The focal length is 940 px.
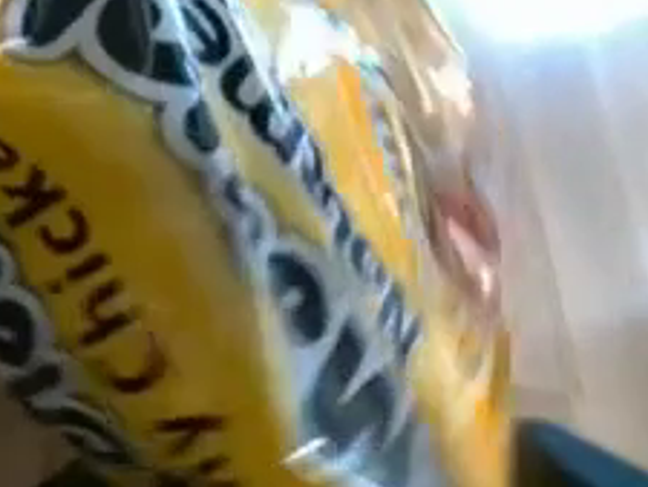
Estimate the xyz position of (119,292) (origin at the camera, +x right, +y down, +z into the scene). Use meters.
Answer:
(-0.015, 0.004, 0.067)

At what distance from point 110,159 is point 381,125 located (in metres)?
0.036

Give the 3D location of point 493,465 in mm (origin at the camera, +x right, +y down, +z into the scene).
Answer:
(18, 24, 101)

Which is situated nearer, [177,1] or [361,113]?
[177,1]

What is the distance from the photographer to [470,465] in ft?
0.303

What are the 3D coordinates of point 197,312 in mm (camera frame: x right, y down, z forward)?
(-9, 5, 69)

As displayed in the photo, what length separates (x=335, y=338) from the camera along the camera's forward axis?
7.6 cm

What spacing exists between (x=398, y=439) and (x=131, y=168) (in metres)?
0.034

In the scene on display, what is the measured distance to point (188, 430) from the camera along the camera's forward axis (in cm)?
7.2

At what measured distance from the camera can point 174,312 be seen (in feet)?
0.225

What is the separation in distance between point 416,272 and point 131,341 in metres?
0.032

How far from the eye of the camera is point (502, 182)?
0.739 ft

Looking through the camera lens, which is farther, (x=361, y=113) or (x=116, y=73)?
(x=361, y=113)

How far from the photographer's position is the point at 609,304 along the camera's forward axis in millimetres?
237

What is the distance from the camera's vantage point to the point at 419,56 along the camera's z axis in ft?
0.371

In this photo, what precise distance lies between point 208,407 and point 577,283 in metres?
0.174

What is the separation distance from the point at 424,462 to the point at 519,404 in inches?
4.52

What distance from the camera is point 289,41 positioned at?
0.080 meters

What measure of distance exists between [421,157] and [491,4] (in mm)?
170

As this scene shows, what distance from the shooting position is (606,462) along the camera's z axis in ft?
0.306
